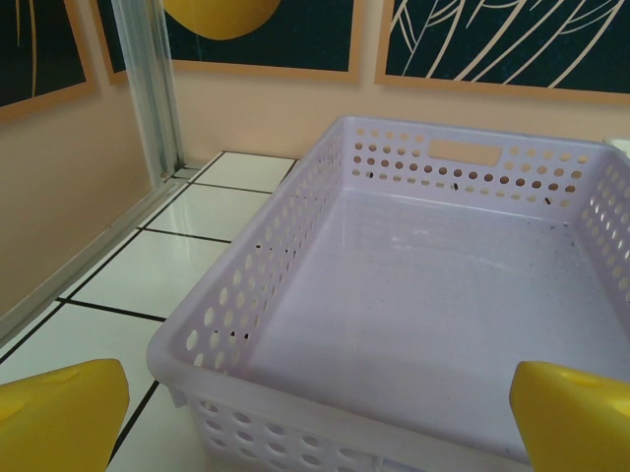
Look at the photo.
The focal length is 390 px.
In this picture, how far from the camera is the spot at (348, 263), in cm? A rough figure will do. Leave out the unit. 32
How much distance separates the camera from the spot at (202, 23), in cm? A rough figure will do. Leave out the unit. 44
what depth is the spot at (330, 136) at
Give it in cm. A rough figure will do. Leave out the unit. 35
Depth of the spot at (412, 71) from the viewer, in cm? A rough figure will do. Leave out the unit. 43
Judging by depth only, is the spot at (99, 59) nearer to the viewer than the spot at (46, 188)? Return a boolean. False
